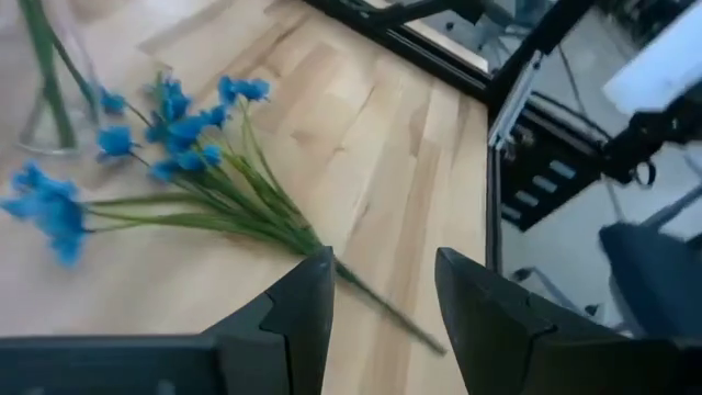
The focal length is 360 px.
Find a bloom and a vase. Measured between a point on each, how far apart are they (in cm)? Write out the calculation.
Bloom: at (115, 143), depth ≈ 24.6 cm
Vase: at (47, 102), depth ≈ 22.7 cm
Gap across the image ≈ 3.9 cm
Depth gap = 24.6 - 22.7 = 1.9 cm
Straight-line distance = sqrt(gap across the image^2 + depth gap^2) = sqrt(3.9^2 + 1.9^2) = 4.3 cm
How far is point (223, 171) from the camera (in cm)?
27.7
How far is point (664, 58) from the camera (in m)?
3.158
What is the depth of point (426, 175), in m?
0.406
